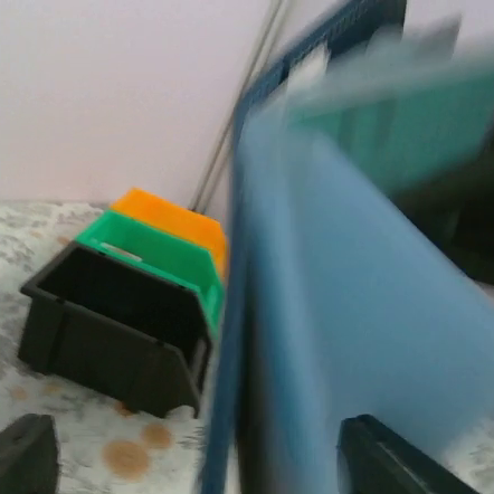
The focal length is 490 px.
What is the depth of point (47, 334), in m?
0.410
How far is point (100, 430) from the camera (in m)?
0.400
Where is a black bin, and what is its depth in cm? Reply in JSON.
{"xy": [117, 335], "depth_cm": 40.0}
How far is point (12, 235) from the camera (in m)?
0.626
